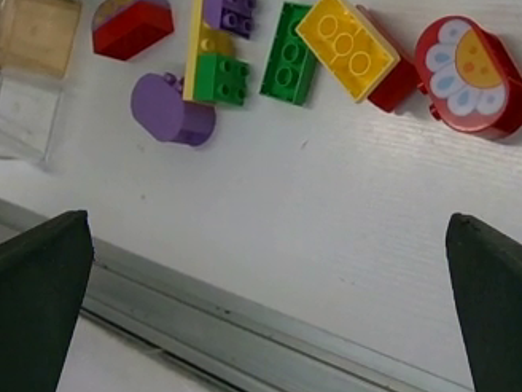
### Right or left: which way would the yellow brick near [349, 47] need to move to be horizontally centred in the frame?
left

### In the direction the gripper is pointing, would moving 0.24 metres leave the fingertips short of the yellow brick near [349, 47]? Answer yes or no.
no

